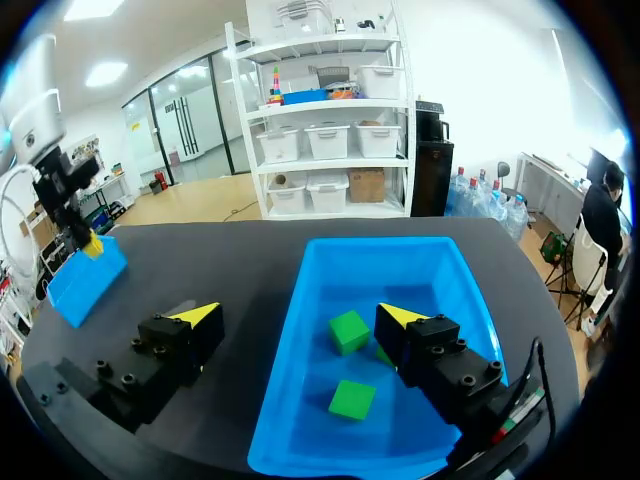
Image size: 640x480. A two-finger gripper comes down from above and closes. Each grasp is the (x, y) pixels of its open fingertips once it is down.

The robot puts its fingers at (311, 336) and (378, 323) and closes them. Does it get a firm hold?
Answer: No

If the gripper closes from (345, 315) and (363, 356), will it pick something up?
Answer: Yes

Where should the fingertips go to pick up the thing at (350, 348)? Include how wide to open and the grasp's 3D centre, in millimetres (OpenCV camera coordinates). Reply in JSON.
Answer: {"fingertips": [[344, 309], [360, 365]], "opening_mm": 70, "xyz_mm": [46, 104, 193]}

